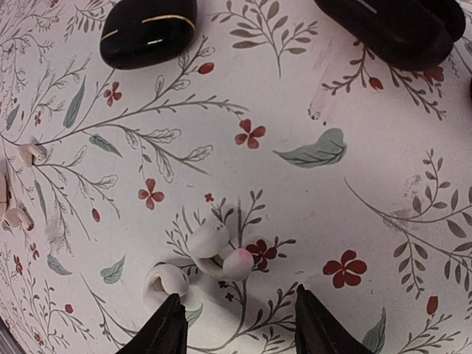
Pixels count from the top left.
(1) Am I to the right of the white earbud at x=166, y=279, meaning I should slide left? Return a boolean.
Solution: True
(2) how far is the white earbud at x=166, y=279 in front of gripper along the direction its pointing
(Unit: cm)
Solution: 1.0 centimetres along the approach axis.
